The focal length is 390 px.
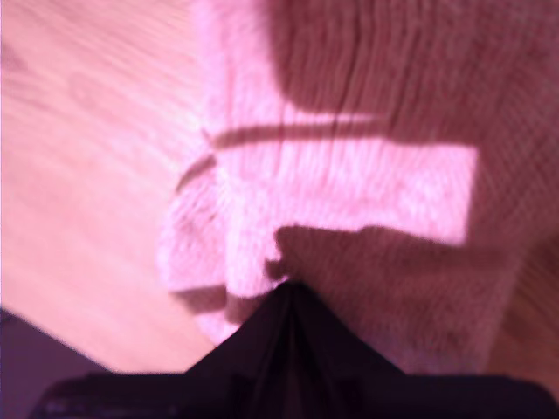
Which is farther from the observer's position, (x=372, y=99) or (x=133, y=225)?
(x=133, y=225)

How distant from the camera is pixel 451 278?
0.398 ft

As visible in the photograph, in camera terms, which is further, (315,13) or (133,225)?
(133,225)

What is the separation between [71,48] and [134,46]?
2.3 cm

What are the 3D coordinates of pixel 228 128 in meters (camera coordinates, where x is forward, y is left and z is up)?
(0.120, 0.017, 0.025)

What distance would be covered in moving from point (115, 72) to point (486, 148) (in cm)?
11.8

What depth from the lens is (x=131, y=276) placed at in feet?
0.49

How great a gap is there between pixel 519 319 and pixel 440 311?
1.03 inches

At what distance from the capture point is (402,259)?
12.1cm

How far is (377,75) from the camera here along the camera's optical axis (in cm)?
11.0

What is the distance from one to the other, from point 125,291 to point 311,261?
7.6 centimetres

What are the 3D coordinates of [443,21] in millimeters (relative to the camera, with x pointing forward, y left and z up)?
(104, -41, 50)

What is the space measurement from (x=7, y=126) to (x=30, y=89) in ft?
0.06

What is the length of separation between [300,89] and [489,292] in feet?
0.28

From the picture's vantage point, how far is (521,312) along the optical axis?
12.6 cm

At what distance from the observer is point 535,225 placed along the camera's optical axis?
117 mm

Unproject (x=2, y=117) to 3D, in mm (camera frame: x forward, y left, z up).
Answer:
(143, 102, 34)

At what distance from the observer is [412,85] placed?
0.360 ft

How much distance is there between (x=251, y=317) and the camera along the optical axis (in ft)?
0.34

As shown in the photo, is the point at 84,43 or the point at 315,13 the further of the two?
the point at 84,43

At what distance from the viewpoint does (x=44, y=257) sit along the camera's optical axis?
0.15m
